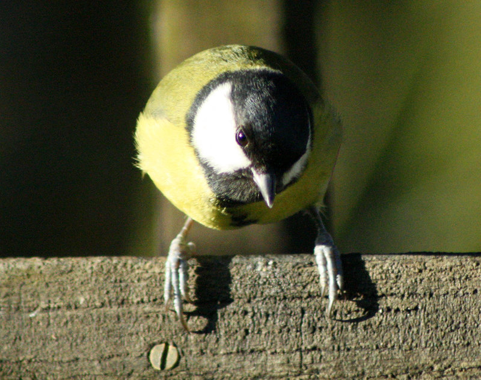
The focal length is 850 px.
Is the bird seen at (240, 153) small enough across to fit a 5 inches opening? yes
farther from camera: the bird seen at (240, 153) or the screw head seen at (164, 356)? bird
